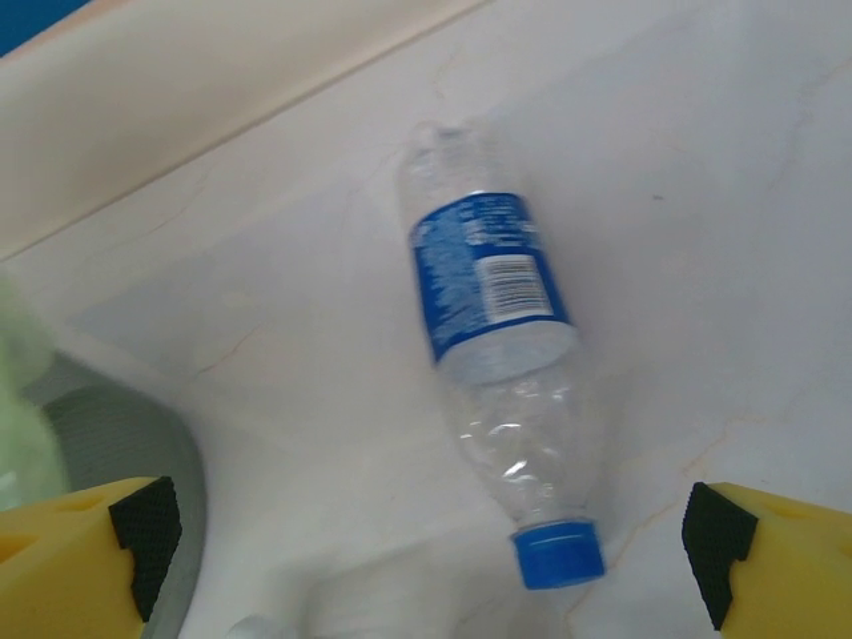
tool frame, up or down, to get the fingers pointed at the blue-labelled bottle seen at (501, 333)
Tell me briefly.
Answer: It's down in the gripper's frame.
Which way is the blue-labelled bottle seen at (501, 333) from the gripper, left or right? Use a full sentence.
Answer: To line up with the blue-labelled bottle seen at (501, 333), the gripper must shift right.
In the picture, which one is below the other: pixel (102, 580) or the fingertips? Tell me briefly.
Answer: Pixel (102, 580) appears below the fingertips in the picture.
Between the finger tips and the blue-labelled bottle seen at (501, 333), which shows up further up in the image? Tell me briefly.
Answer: The blue-labelled bottle seen at (501, 333) is further up in the image.
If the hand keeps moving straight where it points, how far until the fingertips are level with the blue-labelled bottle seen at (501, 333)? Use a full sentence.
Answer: Along the tool axis, the blue-labelled bottle seen at (501, 333) sits beyond the tool tip by 119 mm.
